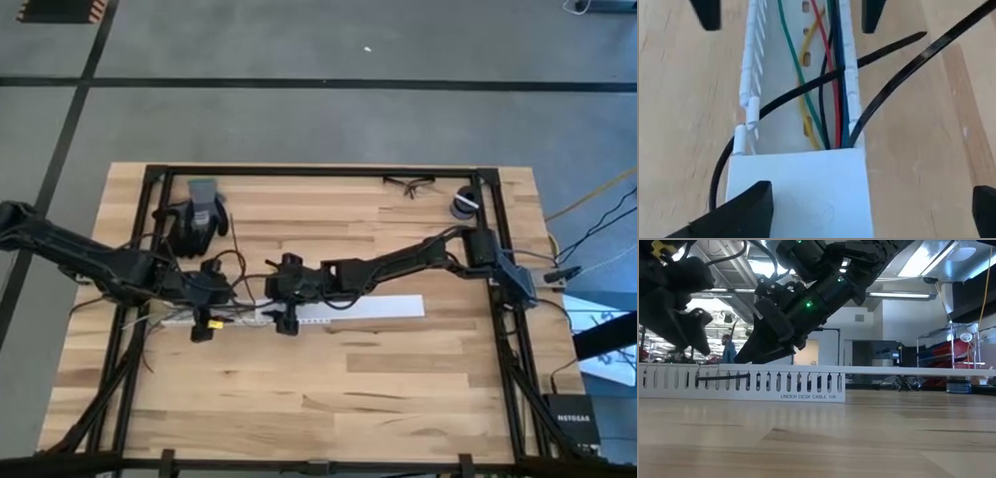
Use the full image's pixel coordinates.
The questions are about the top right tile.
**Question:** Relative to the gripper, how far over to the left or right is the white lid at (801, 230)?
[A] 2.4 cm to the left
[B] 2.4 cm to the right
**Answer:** A

